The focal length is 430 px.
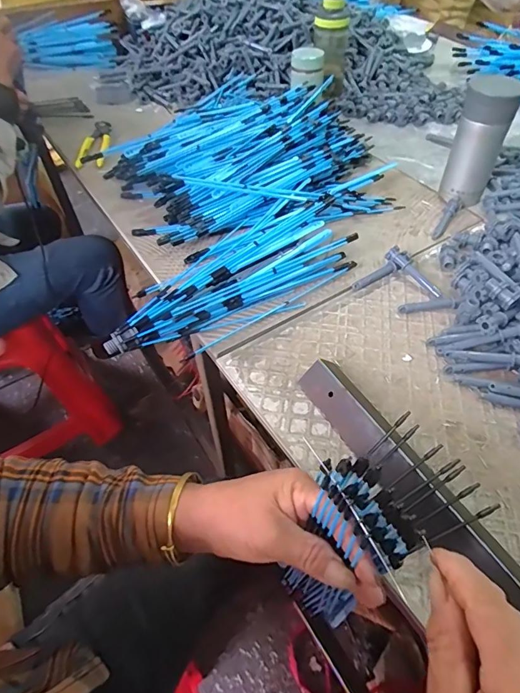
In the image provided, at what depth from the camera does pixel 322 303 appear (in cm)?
53.1

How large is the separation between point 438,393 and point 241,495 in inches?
9.76

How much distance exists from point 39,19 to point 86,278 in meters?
0.670

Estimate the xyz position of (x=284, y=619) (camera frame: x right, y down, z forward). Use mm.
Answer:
(55, 591, 958)

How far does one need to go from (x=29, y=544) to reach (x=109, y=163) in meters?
0.606

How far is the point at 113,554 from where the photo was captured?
327 millimetres

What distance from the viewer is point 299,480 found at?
11.63 inches

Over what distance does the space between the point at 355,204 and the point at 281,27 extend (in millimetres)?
576

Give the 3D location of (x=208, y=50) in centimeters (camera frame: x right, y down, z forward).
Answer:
(-11.4, -66.3, 92.9)

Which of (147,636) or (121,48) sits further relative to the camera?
(121,48)

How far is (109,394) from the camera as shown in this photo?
56.71 inches

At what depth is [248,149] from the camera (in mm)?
643

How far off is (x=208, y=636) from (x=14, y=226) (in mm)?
1049

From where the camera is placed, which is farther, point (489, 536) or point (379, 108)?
point (379, 108)

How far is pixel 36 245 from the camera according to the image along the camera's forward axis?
90.7 cm

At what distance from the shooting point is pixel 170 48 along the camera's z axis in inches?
39.03

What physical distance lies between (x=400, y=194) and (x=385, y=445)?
18.30 inches

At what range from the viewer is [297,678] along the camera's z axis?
0.893 meters

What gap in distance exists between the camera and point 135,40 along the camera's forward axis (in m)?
1.082

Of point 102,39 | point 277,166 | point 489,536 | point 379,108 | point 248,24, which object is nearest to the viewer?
point 489,536

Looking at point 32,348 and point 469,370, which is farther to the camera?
point 32,348

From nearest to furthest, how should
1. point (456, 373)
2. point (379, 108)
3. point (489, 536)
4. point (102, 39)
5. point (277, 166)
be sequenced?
point (489, 536) → point (456, 373) → point (277, 166) → point (379, 108) → point (102, 39)

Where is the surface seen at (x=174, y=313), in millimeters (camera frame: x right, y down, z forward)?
(-95, -39, 482)
